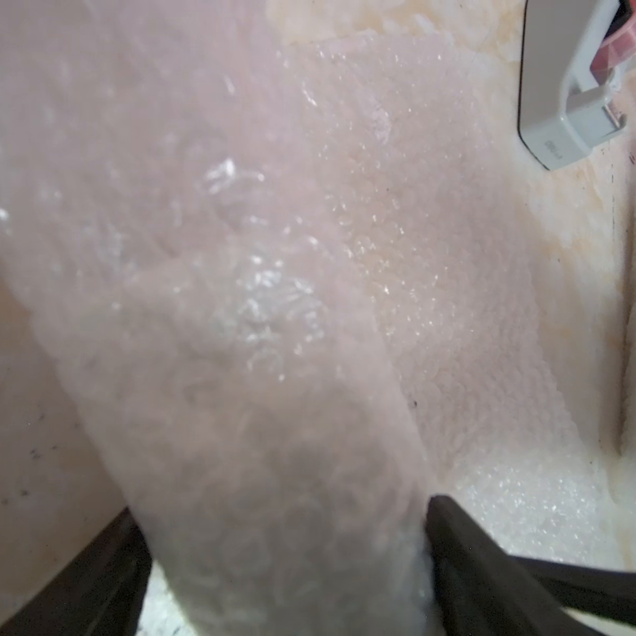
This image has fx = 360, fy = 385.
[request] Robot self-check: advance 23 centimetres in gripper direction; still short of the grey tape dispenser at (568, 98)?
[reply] nope
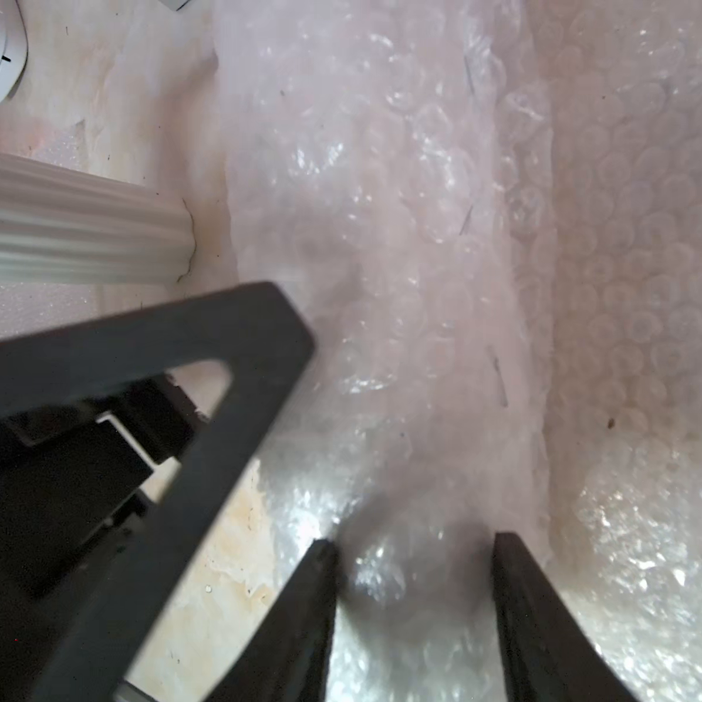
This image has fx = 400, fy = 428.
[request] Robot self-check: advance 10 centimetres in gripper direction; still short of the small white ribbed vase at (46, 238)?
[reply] yep
